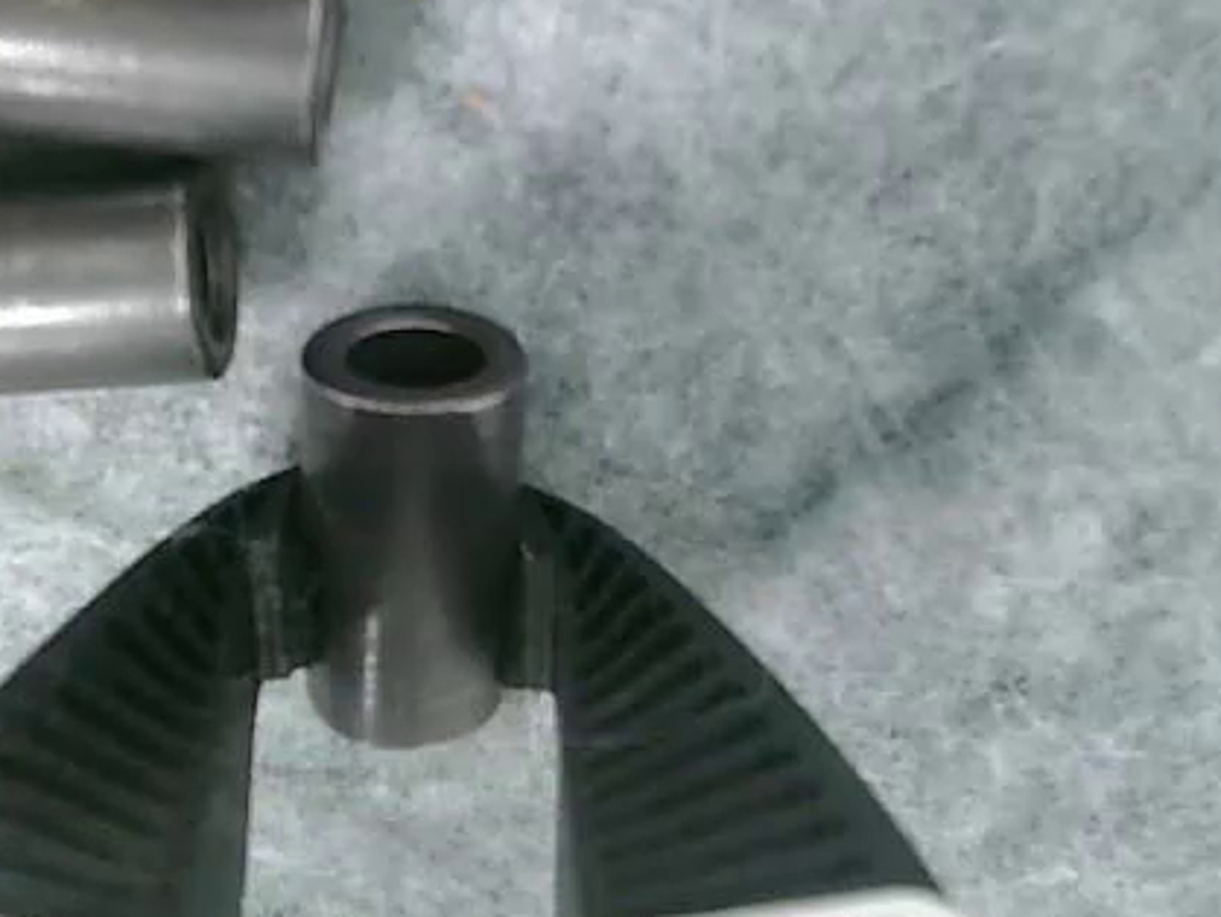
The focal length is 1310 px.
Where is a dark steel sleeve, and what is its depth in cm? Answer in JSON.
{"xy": [416, 480], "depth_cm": 10.0}
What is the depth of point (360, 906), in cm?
13.7
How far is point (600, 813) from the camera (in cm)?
8.7
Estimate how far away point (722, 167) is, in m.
0.11
